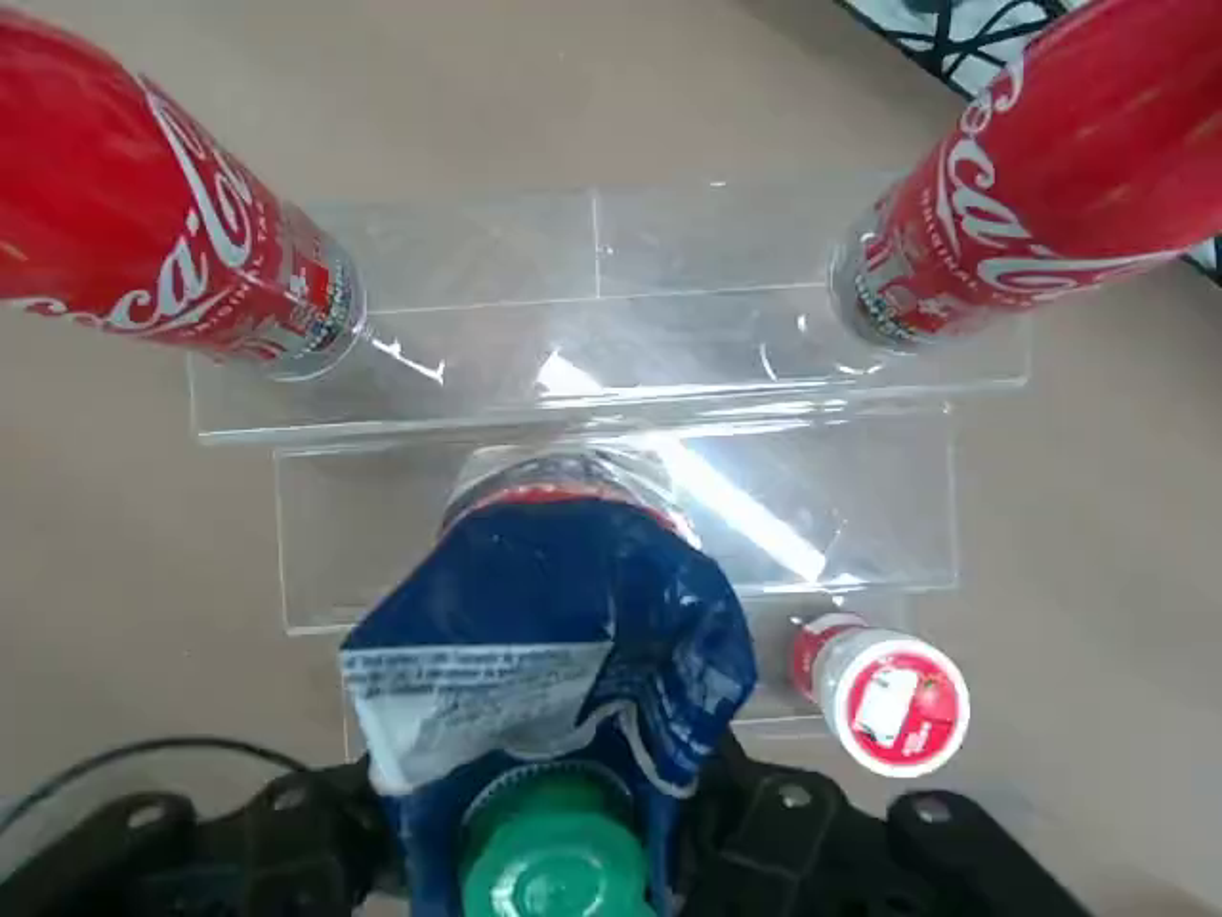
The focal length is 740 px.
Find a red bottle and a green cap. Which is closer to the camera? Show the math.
Red bottle: pixel (1072, 180), depth ≈ 13.4 cm
Green cap: pixel (548, 849), depth ≈ 9.4 cm
Compare the depths: 9.4 < 13.4
Closer: green cap
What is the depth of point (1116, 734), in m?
0.41
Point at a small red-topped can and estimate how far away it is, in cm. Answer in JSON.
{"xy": [888, 692], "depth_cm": 29.2}
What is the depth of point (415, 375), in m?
0.25
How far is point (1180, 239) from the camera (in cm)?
13.5
